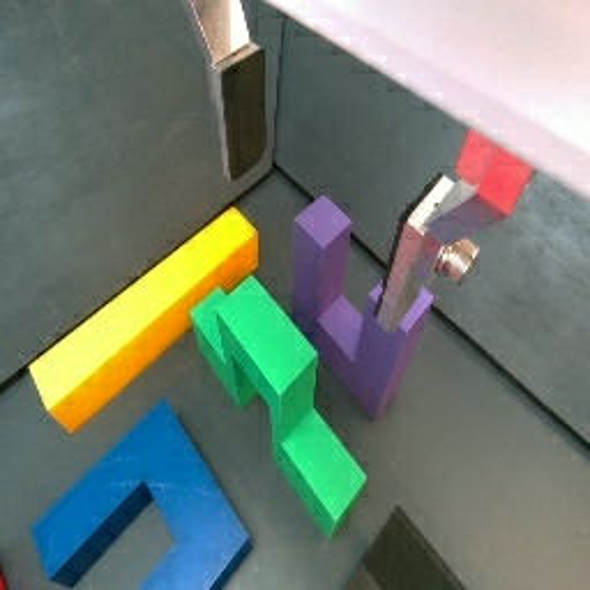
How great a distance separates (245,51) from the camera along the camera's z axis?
0.123 m

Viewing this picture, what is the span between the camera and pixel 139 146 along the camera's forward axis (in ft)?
1.153

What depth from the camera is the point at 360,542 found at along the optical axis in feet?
0.833

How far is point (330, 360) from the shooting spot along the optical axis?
31.0 centimetres

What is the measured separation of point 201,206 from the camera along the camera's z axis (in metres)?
0.389

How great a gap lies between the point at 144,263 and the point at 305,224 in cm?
18.6

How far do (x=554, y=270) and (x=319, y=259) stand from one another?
19.9 centimetres

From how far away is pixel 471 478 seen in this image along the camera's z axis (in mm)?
275

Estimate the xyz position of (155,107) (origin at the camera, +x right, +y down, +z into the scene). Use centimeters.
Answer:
(-13.2, -14.2, 35.7)

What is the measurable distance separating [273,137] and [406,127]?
158mm

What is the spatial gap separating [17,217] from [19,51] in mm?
102

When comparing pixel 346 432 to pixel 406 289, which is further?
pixel 346 432

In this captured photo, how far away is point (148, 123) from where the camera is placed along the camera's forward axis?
0.355 metres

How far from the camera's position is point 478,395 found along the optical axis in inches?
12.08

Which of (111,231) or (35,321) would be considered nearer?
(35,321)

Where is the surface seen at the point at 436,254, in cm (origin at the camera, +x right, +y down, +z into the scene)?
(4.9, -1.1, 11.8)

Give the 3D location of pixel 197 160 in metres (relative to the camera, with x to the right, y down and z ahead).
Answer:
(-0.097, -0.110, 0.383)

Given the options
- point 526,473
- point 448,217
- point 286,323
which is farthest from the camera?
point 526,473

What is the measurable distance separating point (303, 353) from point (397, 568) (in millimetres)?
124

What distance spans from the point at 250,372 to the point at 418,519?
152 millimetres

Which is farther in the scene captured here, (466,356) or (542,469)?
(466,356)

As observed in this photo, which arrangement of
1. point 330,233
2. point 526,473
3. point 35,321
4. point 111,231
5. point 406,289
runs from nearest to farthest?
point 406,289 < point 330,233 < point 526,473 < point 35,321 < point 111,231

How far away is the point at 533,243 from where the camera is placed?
0.985 feet
